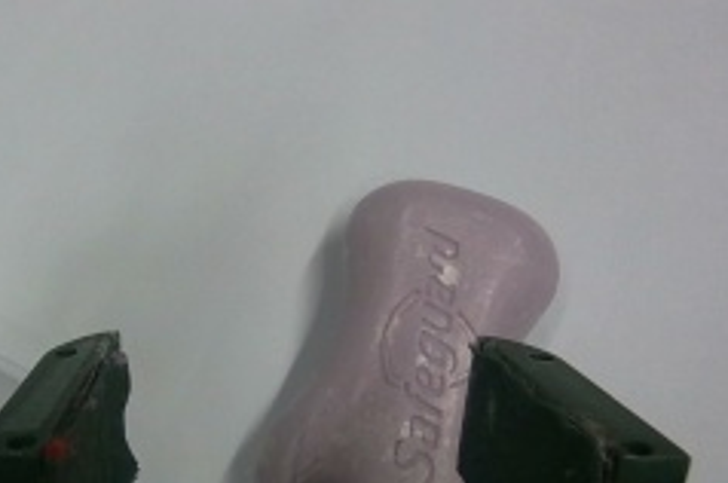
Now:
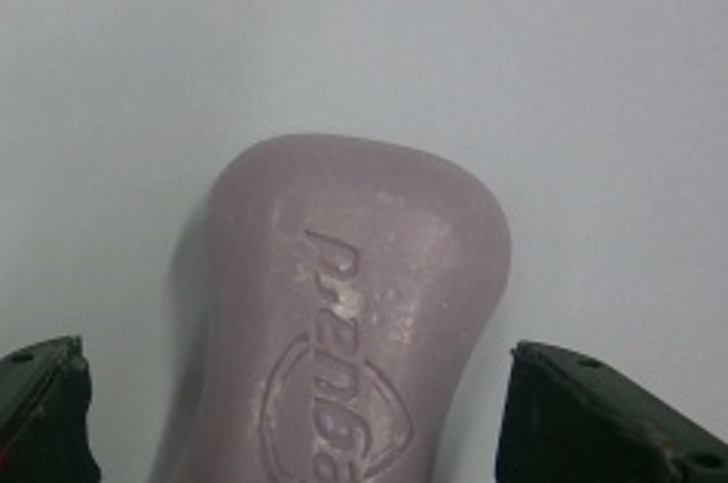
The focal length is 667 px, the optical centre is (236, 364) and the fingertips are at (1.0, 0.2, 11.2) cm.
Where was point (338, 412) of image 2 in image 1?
[435, 341]
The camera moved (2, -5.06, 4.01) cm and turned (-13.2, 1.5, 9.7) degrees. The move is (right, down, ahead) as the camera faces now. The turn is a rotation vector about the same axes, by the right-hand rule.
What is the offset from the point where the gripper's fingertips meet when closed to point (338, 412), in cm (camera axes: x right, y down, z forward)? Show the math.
Match in image 1: (435, 341)
Lens distortion: small
Corrected for the turn = (435, 341) rotated by (13.2, -1.5, -9.7) degrees = (404, 151)
Parallax in y = 151 - 412 = -261 px
Pixels from centre = 151 - 364 = -213 px
Depth = (focal length × move down - pixels from centre × move ahead) / parallax = (667 × (-5.06) - (-213) × 4.01) / (-261) = (-3375.02 - (-854.13)) / (-261) = -2520.89 / (-261) = 9.7 cm
Right of the camera = (x - centre x) × depth / focal length = (338 - 236) × 9.7 / 667 = 1.5 cm
Down from the camera = (y - centre y) × depth / focal length = (412 - 364) × 9.7 / 667 = 0.7 cm
Offset = (right, down, depth) - fingertips = (1.5, 0.7, 9.7) - (1.0, 0.2, 11.2) = (0.5, 0.5, -1.5) cm
Between the fingers? yes
